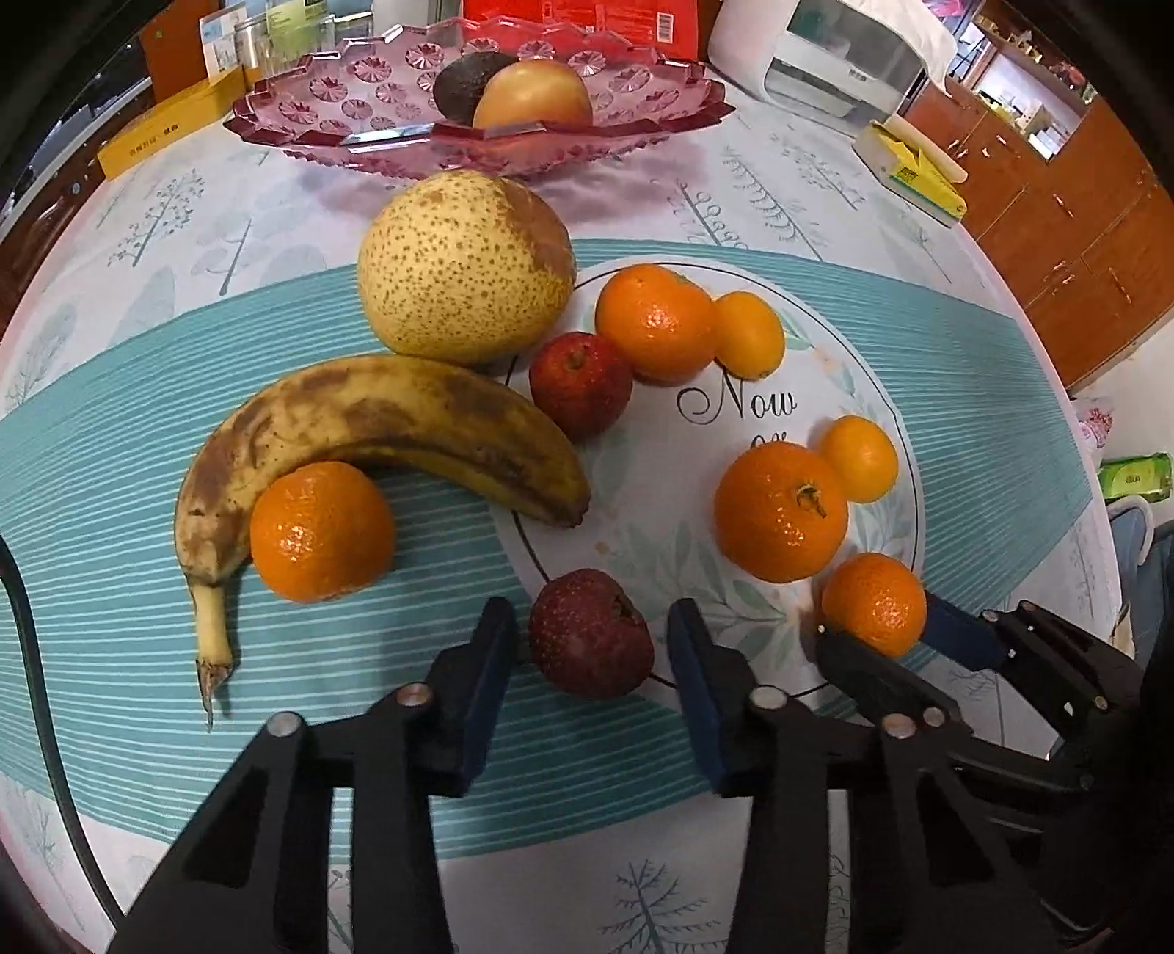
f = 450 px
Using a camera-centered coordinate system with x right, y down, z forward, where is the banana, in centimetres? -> [-5.5, -2.0, 11.4]
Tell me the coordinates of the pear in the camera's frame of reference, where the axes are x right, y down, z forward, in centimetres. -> [-3.1, -5.8, 10.0]
